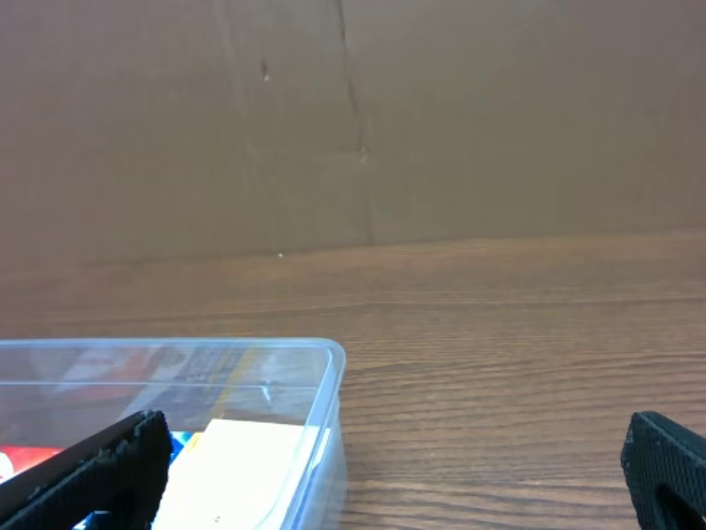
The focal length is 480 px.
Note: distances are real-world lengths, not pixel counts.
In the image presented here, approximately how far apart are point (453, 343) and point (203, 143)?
1.329ft

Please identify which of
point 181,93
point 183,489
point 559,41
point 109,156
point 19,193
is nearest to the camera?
point 183,489

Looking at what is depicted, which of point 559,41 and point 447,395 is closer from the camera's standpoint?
point 447,395

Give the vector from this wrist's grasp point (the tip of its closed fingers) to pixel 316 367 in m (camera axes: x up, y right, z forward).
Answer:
(-0.026, -0.028, 0.189)

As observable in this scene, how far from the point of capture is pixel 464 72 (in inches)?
20.58

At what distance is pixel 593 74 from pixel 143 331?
0.56 meters

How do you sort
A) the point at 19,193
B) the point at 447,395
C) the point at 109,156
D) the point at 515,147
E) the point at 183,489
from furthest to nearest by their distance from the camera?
the point at 19,193
the point at 109,156
the point at 515,147
the point at 447,395
the point at 183,489

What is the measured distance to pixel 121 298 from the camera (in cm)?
61.4

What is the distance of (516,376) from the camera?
37.1cm

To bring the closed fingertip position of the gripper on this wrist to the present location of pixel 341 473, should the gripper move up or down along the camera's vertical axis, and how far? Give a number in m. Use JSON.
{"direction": "down", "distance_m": 0.095}

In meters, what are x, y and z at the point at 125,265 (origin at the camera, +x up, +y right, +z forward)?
(-0.001, -0.325, 0.710)

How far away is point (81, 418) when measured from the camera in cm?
35.6

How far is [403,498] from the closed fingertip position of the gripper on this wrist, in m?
0.23

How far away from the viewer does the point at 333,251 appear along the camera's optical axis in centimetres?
65.0

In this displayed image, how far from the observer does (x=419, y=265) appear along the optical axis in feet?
1.87

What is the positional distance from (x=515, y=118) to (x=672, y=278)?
0.791ft

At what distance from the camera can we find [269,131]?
59.4 centimetres

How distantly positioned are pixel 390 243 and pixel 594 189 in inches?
10.33

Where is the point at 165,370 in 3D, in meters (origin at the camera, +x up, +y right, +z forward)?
(-0.068, -0.121, 0.318)

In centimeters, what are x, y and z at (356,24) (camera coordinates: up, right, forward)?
(26.4, 0.5, 52.1)

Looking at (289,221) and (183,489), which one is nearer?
(183,489)

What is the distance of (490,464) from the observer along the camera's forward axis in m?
0.30

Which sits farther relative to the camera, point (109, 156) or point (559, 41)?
point (109, 156)

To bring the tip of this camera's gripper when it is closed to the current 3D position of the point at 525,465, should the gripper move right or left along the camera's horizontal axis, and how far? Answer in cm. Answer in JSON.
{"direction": "right", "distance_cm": 10.3}

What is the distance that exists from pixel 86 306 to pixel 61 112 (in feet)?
0.82

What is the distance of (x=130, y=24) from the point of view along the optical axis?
564 mm

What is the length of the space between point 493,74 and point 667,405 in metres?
0.38
